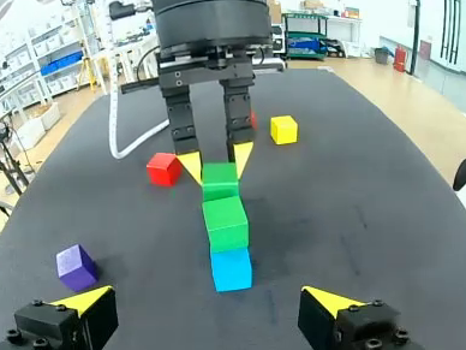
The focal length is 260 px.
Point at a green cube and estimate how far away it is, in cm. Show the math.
Location: (226, 219)
Endpoints: (221, 198), (231, 249)
Size in the image = √((231 − 221)² + (249 − 198)²) = 52 px
Actual size ≈ 4.0 cm
Depth = focal length × actual size ÷ size in the image = 260 × 4.0 ÷ 52 = 20.0 cm
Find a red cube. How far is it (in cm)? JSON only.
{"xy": [165, 167], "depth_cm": 29.4}
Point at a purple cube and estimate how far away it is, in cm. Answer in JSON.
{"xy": [77, 270], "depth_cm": 20.1}
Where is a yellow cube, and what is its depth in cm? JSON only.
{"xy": [282, 125], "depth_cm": 33.4}
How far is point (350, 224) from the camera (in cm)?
23.8
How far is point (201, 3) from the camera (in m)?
0.10
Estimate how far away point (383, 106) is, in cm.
206.3
